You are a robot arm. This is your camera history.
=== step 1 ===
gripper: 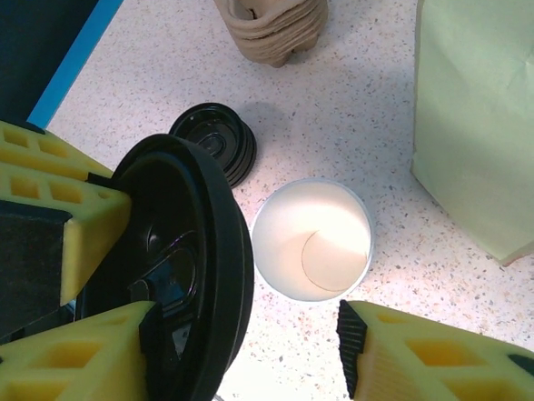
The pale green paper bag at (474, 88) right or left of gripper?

right

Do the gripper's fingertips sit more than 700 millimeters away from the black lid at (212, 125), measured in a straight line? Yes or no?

No.

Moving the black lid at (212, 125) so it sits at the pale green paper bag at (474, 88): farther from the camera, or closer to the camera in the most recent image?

closer

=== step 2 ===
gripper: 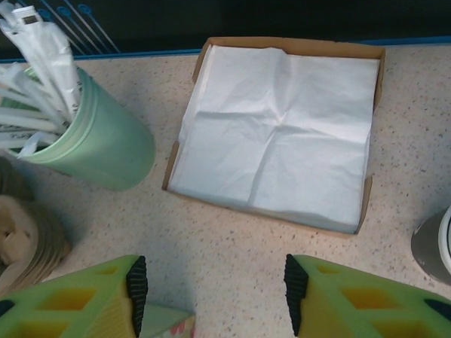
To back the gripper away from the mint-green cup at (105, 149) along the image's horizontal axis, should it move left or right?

right

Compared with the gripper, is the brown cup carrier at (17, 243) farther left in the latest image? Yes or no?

Yes.

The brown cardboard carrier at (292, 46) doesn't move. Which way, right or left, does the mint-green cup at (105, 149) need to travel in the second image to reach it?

right

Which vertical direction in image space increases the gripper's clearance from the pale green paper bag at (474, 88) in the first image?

down

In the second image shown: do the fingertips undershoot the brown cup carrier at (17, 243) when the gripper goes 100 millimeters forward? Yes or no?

Yes.

